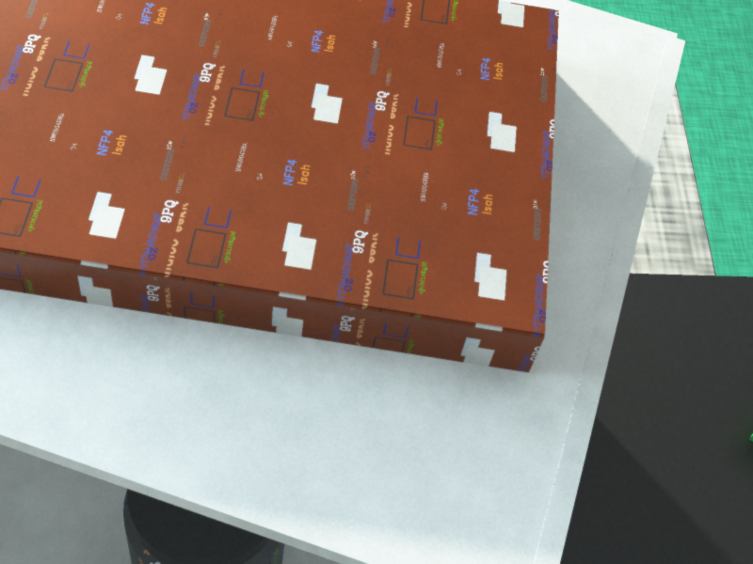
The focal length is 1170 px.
pixel <607, 177> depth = 0.447 meters
pixel <8, 462> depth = 0.635 meters
pixel <730, 362> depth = 0.731 meters
